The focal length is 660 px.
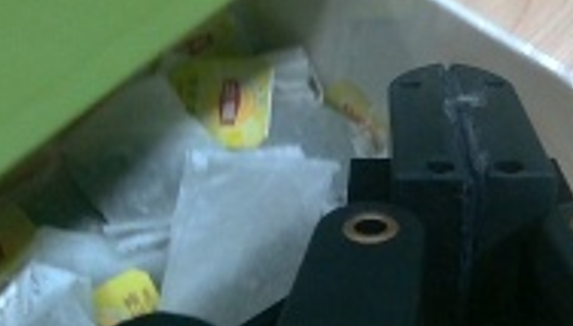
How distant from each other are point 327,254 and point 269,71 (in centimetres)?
13.9

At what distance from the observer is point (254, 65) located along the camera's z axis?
20.6 centimetres

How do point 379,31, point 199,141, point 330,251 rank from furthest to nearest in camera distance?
point 199,141 > point 379,31 > point 330,251

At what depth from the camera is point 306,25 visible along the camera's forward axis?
19.8 cm

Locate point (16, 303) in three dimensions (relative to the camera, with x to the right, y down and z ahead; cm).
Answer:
(-6.3, 3.3, 17.3)

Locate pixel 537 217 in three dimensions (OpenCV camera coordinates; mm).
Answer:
(30, 7, 78)

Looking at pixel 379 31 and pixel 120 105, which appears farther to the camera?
pixel 120 105

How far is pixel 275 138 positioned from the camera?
19.7 centimetres

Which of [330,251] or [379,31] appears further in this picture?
[379,31]

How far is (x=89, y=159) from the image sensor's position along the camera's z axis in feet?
0.65

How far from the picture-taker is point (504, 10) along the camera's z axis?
0.920 feet

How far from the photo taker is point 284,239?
0.17 m

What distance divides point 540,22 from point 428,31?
151mm

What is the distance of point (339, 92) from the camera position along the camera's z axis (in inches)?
8.28

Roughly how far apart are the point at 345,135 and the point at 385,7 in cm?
6.0

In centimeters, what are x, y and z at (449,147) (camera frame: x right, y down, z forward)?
(2.1, -0.2, 8.5)

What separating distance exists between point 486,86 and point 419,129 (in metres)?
0.02

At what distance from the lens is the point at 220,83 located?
0.672 ft

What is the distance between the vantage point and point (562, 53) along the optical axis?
0.26 meters

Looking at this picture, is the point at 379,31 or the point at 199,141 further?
the point at 199,141

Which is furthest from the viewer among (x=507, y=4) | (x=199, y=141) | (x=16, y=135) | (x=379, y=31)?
(x=507, y=4)

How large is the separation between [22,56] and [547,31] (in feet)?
0.70
